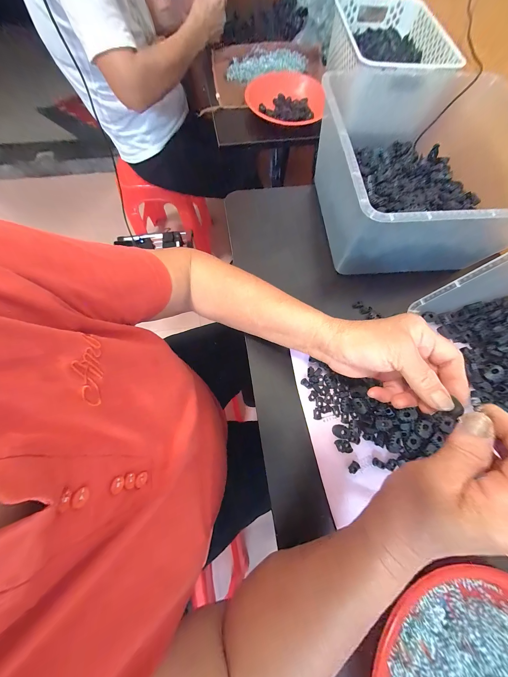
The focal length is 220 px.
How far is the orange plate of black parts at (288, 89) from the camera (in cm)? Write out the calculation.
Endpoints: (244, 98), (324, 98)
Actual span ≈ 19.0 cm
Span in the image = 324 − 244 = 80 px
Distance = focal length × actual span / span in the image = 220 × 19.0 / 80 = 52.2 cm
